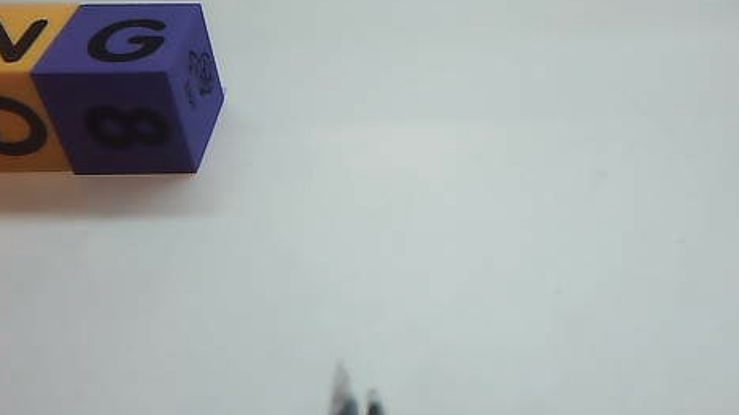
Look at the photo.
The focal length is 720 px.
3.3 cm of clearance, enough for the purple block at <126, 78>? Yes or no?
no
